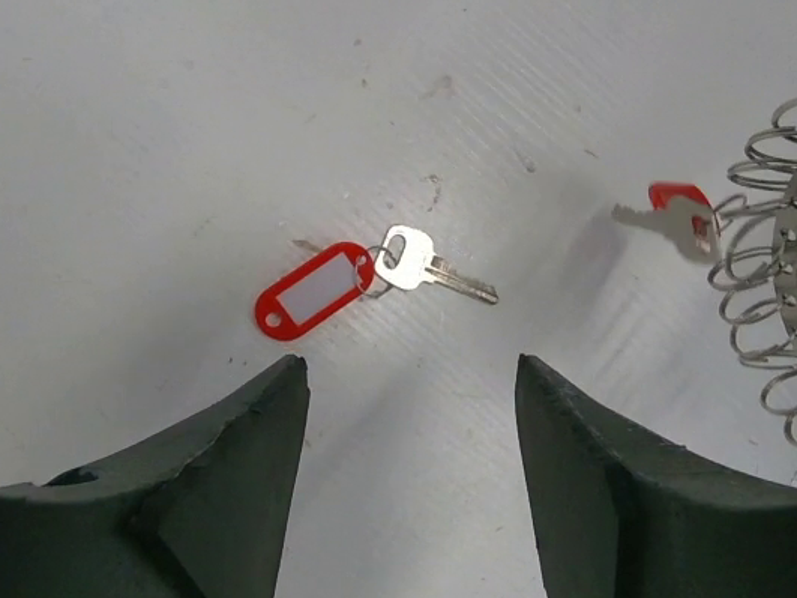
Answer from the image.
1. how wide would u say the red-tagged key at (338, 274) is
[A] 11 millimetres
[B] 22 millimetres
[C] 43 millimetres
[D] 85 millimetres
[B]
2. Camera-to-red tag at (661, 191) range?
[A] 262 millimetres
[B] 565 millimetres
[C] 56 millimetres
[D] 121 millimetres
[A]
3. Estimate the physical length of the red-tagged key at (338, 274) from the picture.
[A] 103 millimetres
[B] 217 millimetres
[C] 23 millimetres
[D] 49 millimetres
[D]
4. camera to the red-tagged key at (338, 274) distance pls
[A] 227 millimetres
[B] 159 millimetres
[A]
